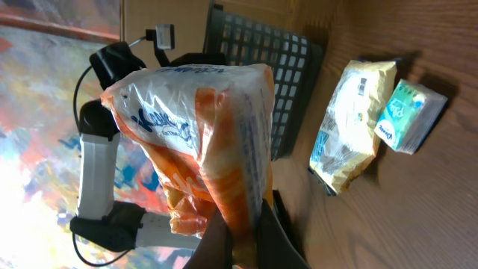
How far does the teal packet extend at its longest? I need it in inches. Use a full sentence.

Measured end to end, the teal packet is approximately 2.9 inches.

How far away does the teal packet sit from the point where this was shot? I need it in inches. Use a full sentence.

The z-distance from the camera to the teal packet is 10.2 inches.

